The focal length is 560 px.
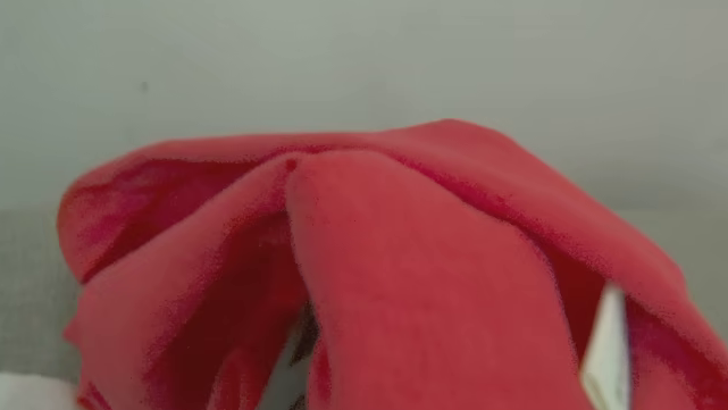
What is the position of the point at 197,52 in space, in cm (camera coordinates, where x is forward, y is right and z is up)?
(42.9, -12.8, 11.5)

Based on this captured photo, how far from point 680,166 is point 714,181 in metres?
0.079

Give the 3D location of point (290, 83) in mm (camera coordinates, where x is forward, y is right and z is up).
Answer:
(467, -63, 100)

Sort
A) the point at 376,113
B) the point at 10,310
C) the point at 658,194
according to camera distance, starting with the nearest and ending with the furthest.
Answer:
the point at 10,310
the point at 376,113
the point at 658,194

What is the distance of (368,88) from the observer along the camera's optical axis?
49.0cm

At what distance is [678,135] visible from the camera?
0.629 metres

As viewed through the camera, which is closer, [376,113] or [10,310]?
[10,310]

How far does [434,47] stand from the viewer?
18.69 inches

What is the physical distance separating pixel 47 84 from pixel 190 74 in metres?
0.104

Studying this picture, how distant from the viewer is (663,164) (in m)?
0.663

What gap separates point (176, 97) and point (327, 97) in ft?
0.408

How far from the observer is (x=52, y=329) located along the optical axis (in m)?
0.203

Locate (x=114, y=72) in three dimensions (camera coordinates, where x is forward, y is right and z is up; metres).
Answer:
(0.423, -0.190, 0.100)

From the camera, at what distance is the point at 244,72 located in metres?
0.449

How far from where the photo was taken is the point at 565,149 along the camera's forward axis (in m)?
0.604

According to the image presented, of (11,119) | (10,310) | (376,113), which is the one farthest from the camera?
(376,113)

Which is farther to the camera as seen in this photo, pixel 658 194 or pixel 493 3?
pixel 658 194

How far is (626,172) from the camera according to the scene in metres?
0.658

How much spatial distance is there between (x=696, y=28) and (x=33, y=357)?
1.920 feet

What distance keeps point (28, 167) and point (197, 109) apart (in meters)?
0.150

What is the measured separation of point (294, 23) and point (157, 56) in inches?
4.17

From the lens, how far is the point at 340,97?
0.489m
